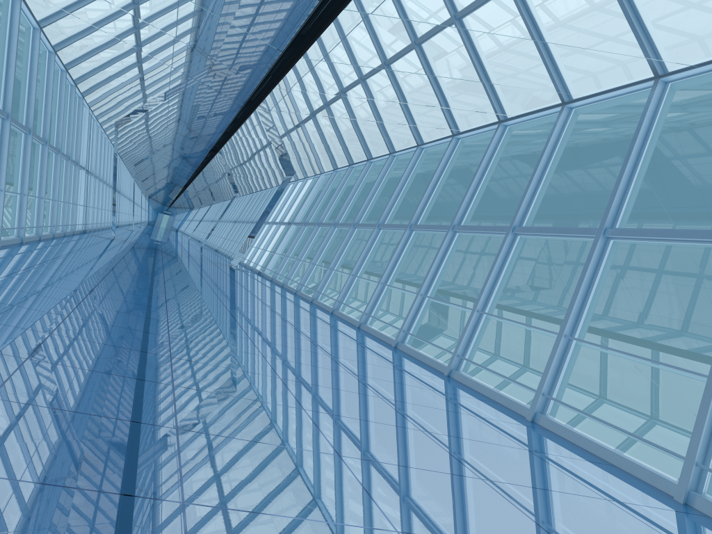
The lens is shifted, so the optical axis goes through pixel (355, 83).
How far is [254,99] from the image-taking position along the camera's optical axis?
11382mm

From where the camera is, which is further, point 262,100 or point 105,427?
point 262,100

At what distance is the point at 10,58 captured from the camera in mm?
11039

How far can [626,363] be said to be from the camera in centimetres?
4242

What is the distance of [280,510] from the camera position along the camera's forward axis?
2.68 metres

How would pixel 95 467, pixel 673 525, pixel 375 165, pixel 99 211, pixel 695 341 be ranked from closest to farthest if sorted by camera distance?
1. pixel 95 467
2. pixel 673 525
3. pixel 99 211
4. pixel 375 165
5. pixel 695 341

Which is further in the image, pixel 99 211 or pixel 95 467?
pixel 99 211

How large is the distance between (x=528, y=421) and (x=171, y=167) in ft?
88.9

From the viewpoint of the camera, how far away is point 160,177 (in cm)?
4124

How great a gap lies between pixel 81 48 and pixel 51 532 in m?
12.5

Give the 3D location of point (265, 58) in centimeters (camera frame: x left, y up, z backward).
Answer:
(130, 35, -841)

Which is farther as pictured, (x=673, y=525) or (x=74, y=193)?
(x=74, y=193)

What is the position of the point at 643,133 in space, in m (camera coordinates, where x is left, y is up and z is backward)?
(-3.77, -0.65, -7.73)

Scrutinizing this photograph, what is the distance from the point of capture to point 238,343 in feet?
21.9

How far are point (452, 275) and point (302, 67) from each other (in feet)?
94.3

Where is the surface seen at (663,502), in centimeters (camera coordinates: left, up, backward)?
(-231, -315, -443)

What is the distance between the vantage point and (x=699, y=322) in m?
45.4

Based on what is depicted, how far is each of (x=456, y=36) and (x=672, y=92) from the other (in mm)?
50731

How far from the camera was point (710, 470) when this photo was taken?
453cm

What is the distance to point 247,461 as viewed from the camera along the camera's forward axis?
3.17m

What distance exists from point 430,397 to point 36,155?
72.8 ft

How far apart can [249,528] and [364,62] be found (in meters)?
5.95

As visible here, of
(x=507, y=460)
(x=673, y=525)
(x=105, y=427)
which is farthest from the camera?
(x=507, y=460)
